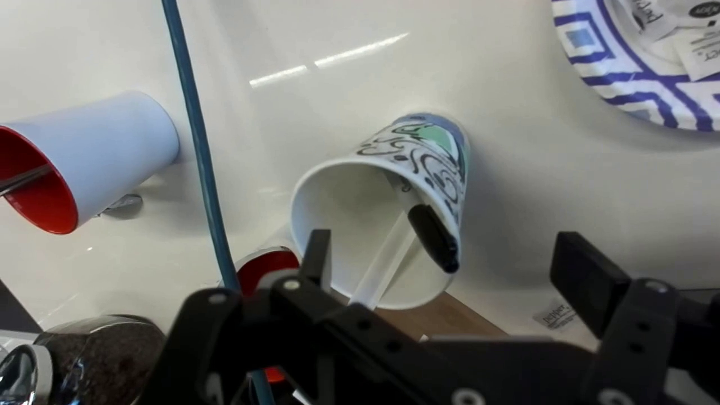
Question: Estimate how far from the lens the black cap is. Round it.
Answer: about 0.18 meters

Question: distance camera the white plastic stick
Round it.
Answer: about 0.21 meters

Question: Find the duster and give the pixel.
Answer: I can't spot any duster.

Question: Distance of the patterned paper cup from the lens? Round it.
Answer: about 0.20 meters

